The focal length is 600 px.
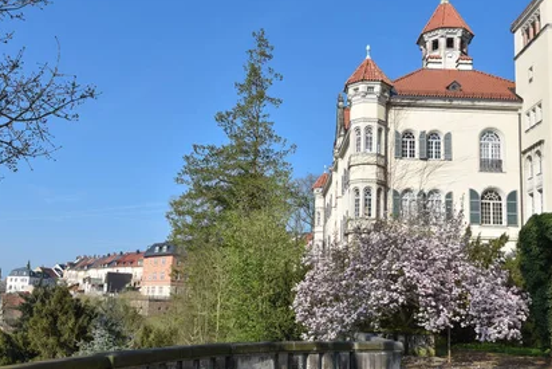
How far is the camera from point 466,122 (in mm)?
37478

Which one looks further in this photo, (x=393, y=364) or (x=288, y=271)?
(x=288, y=271)

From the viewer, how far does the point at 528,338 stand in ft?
79.3

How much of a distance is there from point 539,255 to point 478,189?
1831cm

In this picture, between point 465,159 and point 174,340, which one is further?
point 465,159

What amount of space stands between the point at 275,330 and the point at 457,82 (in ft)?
81.1

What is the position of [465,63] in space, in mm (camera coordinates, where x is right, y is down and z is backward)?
(14897, -9448, -47492)

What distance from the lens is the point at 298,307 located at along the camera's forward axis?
59.8ft

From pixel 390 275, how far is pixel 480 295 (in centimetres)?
256

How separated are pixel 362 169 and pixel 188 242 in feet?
38.4

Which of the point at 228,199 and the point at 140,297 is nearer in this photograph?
the point at 228,199

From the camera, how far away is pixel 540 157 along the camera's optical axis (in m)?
34.3

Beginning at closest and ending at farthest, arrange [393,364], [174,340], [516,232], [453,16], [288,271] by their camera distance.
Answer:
[393,364] < [288,271] < [174,340] < [516,232] < [453,16]

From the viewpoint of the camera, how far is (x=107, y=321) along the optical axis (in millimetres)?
20996

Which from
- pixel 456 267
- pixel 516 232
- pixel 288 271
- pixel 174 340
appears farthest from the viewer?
pixel 516 232

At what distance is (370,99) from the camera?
3648 cm

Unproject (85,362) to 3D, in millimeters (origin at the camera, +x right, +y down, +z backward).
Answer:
(-1904, 1778, -5933)

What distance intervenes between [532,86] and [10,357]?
31157mm

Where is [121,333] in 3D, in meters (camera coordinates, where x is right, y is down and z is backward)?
(-5.34, 5.14, -20.58)

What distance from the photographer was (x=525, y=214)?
3557cm

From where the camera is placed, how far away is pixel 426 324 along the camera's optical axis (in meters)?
16.3

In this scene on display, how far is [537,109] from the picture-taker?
1386 inches

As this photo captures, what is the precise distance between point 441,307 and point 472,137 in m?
23.4
